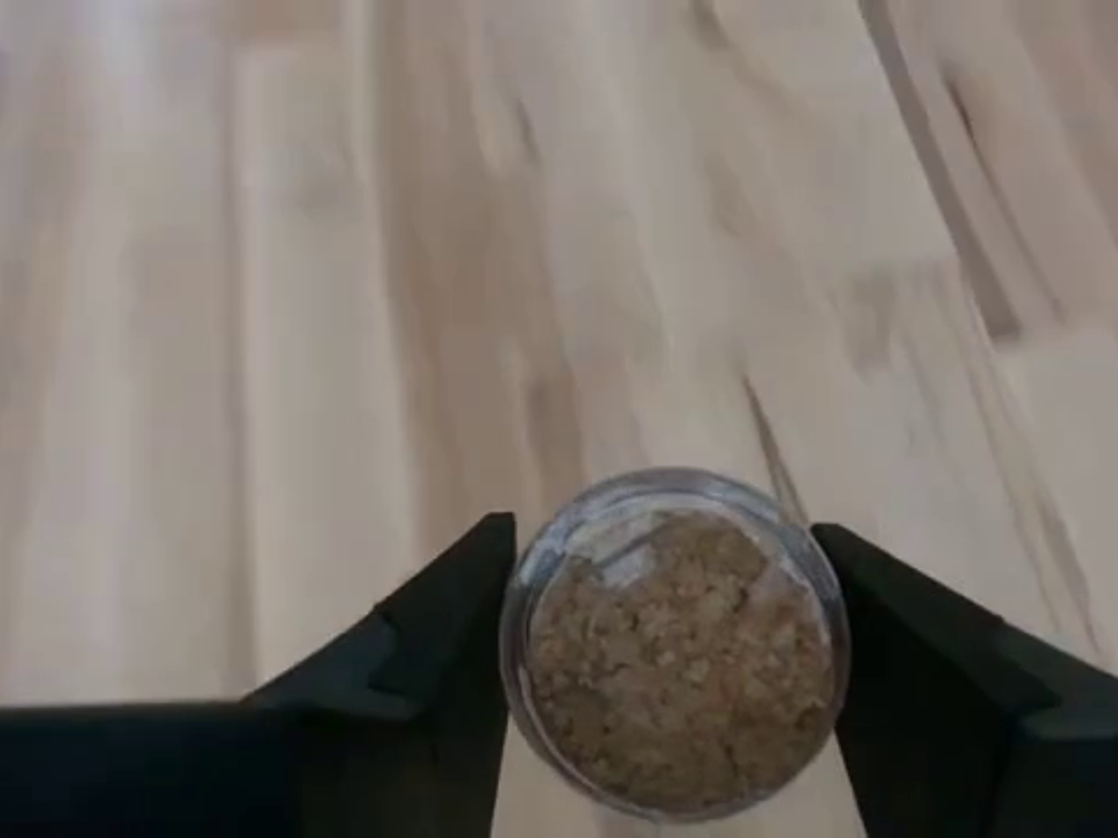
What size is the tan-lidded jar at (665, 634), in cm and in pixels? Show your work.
True size ≈ 3.6 cm
Endpoints: (552, 521), (801, 770)
Size in pixels = sqrt((801 - 552)^2 + (770 - 521)^2) = 352 px
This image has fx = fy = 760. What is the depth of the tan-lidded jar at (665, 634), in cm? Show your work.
Depth = focal length * true size / size in pixels = 760 * 3.6 / 352 = 7.8 cm
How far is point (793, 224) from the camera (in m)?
0.234
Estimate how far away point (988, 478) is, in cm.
20.3
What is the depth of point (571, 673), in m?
0.076
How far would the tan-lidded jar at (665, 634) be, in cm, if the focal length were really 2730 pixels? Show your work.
Depth = focal length * true size / size in pixels = 2730 * 3.6 / 352 = 27.9 cm
